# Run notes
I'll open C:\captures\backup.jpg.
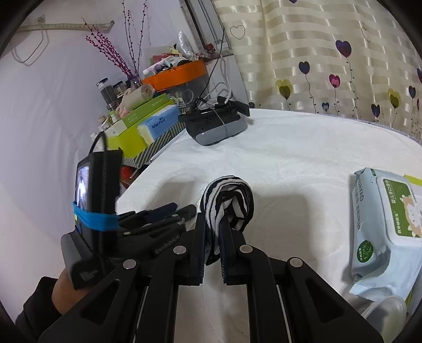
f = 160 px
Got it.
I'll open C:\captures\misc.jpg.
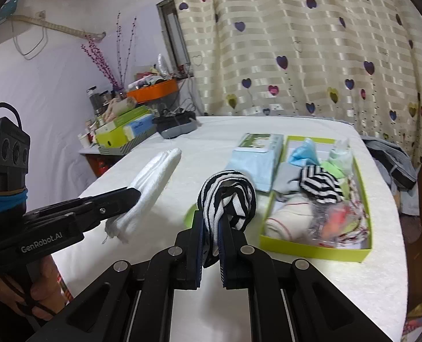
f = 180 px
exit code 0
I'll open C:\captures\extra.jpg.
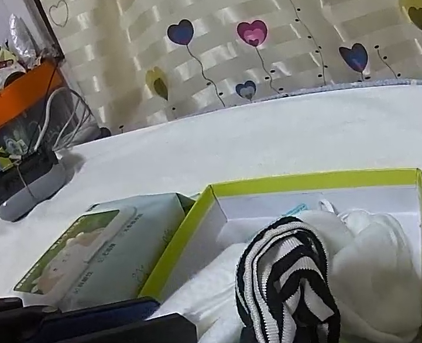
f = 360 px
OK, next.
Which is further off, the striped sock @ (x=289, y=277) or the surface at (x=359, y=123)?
The surface at (x=359, y=123).
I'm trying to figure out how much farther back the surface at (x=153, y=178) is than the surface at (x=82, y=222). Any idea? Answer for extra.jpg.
~16.1 centimetres.
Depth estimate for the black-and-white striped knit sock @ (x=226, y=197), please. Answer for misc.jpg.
~11.8 centimetres.
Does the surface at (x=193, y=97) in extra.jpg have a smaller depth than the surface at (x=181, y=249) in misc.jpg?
No.
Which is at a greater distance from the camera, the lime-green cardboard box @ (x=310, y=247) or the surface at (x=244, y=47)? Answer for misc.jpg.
The surface at (x=244, y=47).
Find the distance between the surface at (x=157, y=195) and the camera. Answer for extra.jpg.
~25.1 centimetres.
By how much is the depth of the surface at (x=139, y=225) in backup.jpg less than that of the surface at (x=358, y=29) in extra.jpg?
31.1 centimetres.
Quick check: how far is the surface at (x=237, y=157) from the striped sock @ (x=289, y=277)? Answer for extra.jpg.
~26.1 centimetres.
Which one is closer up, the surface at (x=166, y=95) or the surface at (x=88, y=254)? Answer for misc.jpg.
The surface at (x=88, y=254).
